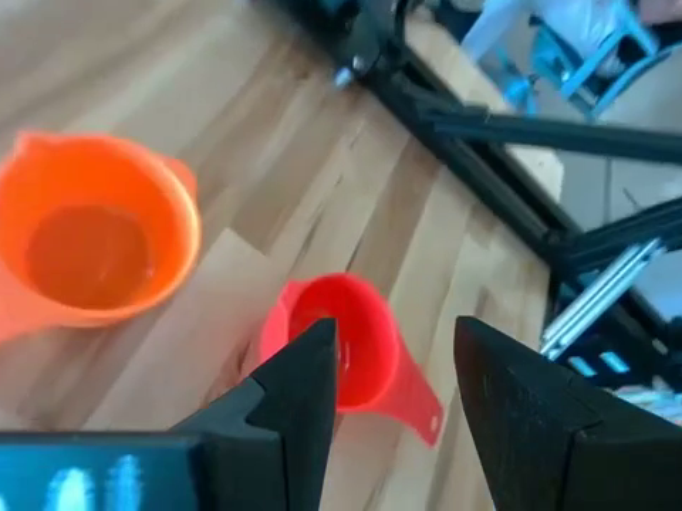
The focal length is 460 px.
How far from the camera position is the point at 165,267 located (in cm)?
24.6

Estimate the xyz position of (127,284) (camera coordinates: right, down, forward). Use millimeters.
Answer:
(-116, 16, 253)

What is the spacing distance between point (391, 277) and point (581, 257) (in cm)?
24.4

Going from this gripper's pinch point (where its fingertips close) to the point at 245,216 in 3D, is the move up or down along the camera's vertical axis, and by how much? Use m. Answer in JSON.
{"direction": "up", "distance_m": 0.046}

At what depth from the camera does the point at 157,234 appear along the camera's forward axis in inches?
10.19

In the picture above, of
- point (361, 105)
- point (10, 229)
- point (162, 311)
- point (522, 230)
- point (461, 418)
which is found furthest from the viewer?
point (522, 230)

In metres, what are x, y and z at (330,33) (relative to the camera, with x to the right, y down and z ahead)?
(-0.009, -0.189, 0.393)

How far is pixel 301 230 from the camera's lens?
1.095ft

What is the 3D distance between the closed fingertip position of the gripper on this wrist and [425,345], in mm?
268

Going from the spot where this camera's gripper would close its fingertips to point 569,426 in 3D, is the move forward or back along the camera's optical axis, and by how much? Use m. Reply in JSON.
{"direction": "back", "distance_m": 0.050}

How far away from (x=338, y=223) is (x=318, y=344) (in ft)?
0.887

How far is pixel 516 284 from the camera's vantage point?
0.466 meters

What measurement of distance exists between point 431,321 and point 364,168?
0.140 meters

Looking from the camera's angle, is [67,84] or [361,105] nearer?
[67,84]

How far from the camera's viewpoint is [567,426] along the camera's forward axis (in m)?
0.059

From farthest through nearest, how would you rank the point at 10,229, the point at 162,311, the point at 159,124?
the point at 159,124, the point at 162,311, the point at 10,229

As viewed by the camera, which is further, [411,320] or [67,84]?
[411,320]

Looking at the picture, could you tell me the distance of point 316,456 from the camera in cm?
7.8

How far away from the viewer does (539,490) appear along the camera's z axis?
6.7 cm

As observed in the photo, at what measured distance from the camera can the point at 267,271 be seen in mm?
307

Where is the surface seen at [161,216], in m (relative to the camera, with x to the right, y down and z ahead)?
(-0.096, -0.021, 0.250)

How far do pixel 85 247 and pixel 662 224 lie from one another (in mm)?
468

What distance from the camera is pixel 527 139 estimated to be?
0.404 metres

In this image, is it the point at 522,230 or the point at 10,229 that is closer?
the point at 10,229

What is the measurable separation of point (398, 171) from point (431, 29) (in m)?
0.212

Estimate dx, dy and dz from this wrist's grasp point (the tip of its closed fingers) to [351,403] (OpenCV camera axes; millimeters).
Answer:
(-8, 64, 152)

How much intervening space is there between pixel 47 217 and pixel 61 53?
0.349 feet
